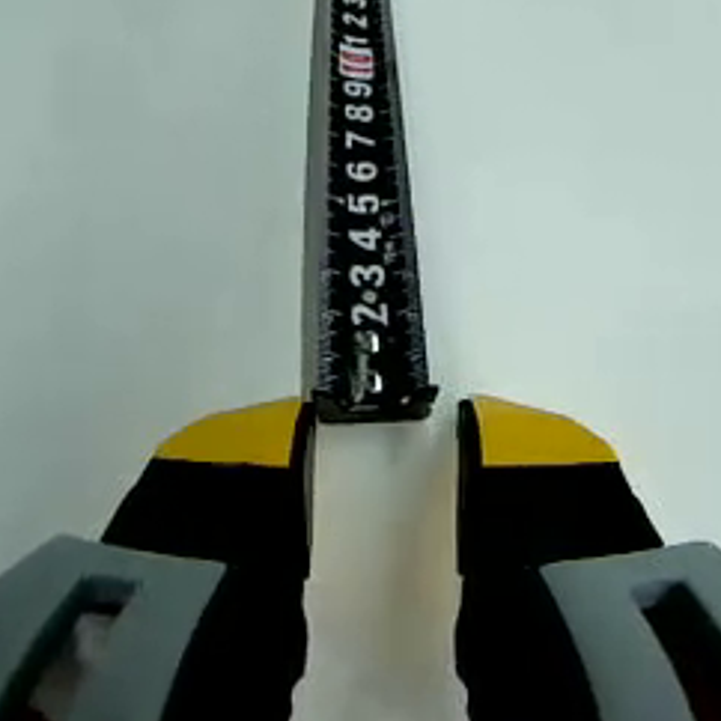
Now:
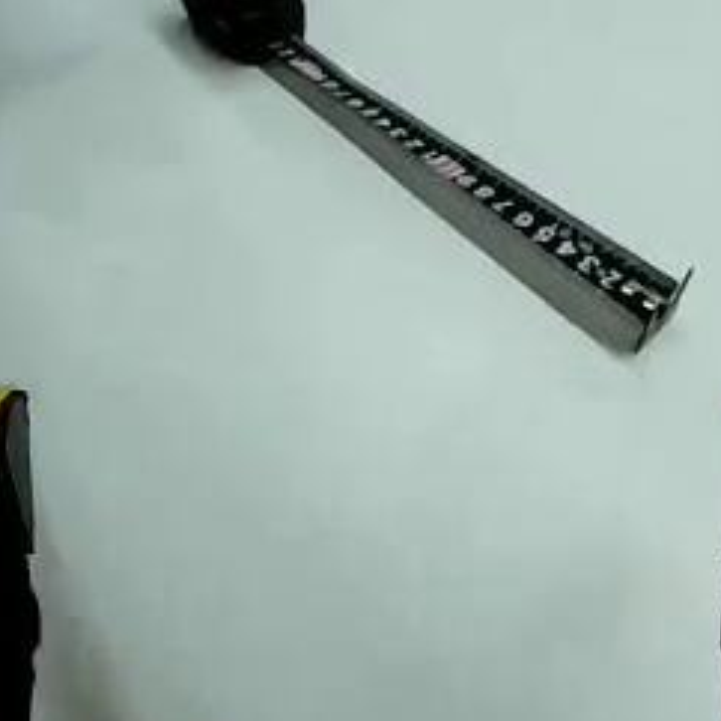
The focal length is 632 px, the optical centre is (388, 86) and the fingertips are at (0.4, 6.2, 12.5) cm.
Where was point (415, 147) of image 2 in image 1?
[350, 24]
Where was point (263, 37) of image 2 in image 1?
out of view
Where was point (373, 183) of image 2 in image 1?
[287, 39]
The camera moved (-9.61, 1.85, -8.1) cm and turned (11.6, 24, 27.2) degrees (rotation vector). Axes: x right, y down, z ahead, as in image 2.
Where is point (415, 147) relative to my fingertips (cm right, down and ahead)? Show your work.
Match in image 1: (350, 24)
Lens distortion: small
Without the rotation = (350, 24) rotated by (-11.6, -24, -27.2) degrees = (73, 246)
Shift in x = 73 − 415 = -342 px
Pixels from centre = 73 − 388 = -315 px
Depth = (focal length × move right − pixels from centre × move ahead) ÷ shift = (632 × (-9.61) − (-315) × (-8.1)) ÷ (-342) = (-6073.52 − 2551.5) ÷ (-342) = -8625.02 ÷ (-342) = 25.2 cm
Right of the camera = (x − centre x) × depth ÷ focal length = (415 − 388) × 25.2 ÷ 632 = 1.1 cm
Down from the camera = (y − centre y) × depth ÷ focal length = (147 − 86) × 25.2 ÷ 632 = 2.4 cm
Offset = (right, down, depth) − fingertips = (1.1, 2.4, 25.2) − (0.4, 6.2, 12.5) = (0.7, -3.8, 12.7) cm
If I closed now, would that point be between the fingertips? no
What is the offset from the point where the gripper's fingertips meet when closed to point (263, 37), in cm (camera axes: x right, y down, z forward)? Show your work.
Match in image 1: out of view, so can't triangulate
Depth ≈ 32.5 cm
Right of the camera = (x − centre x) × depth ÷ focal length = (263 − 388) × 32.5 ÷ 632 = -6.4 cm
Down from the camera = (y − centre y) × depth ÷ focal length = (37 − 86) × 32.5 ÷ 632 = -2.5 cm
Offset = (right, down, depth) − fingertips = (-6.4, -2.5, 32.5) − (0.4, 6.2, 12.5) = (-6.8, -8.7, 20.0) cm
If I closed now, would that point be between the fingertips? no
